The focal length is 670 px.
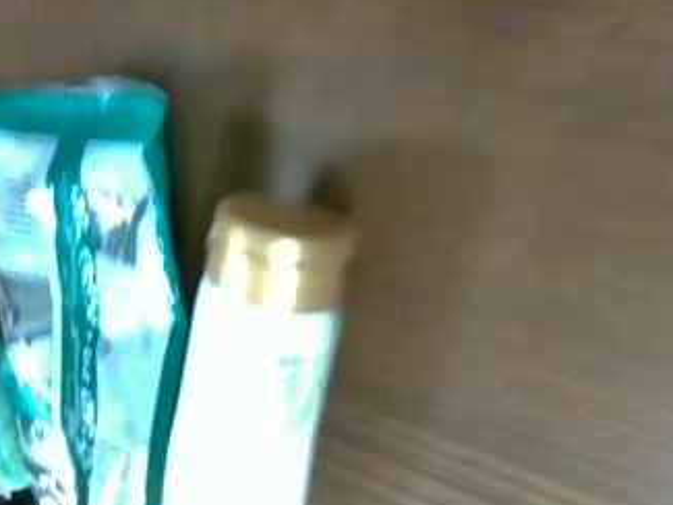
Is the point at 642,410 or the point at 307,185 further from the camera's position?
the point at 307,185

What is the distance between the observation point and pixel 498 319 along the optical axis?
0.738ft

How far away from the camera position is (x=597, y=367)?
21.1 cm

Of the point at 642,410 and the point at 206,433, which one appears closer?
the point at 642,410

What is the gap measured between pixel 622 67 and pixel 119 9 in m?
0.20

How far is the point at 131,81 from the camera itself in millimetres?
276

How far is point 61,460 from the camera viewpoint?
315 mm

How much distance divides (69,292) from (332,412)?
0.13 metres

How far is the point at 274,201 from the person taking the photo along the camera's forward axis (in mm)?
240

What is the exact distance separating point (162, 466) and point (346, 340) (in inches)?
3.72

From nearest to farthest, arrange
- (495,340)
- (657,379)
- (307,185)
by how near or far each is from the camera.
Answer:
(657,379)
(495,340)
(307,185)

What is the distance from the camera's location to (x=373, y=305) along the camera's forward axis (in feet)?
0.81

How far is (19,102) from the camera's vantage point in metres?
0.31

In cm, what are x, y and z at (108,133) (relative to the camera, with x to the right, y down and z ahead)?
(-9.0, -4.7, 27.1)

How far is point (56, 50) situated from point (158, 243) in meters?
0.11

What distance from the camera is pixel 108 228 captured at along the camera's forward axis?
0.27 metres

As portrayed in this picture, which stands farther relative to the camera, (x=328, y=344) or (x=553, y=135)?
(x=328, y=344)

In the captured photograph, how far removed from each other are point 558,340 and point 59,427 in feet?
0.75

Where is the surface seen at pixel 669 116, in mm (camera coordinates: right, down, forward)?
(96, -39, 191)

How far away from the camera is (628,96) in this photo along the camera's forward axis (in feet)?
0.64

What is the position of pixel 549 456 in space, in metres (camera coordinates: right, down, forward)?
(0.073, 0.070, 0.223)

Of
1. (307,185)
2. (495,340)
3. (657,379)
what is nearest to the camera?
(657,379)

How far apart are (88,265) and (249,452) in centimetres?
11.0
